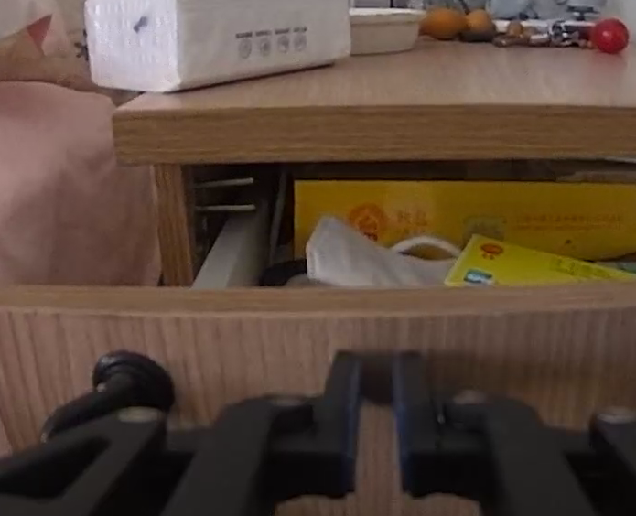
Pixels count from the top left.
Distance between the white tissue pack at pixel (x=218, y=31) and the spot at pixel (x=349, y=245) please Approximately 12.6 centimeters.
Next: the white tissue pack at pixel (x=218, y=31) or the spot at pixel (x=36, y=481), which is closer to the camera? The spot at pixel (x=36, y=481).
What is the depth value of the spot at pixel (x=349, y=245)? Approximately 31.8 centimeters.
